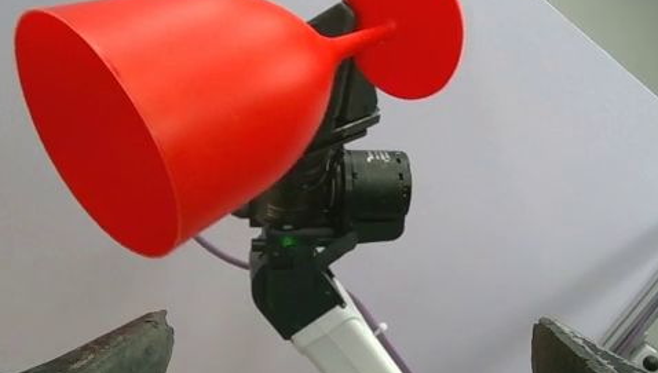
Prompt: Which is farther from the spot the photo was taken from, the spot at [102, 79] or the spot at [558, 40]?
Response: the spot at [558, 40]

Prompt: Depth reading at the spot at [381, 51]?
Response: 11.9 in

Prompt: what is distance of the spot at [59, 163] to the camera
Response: 8.6 in

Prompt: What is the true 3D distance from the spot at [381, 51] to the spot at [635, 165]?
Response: 24.8 in

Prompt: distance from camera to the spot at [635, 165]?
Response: 31.0 in

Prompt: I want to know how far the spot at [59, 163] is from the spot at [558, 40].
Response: 28.0 in

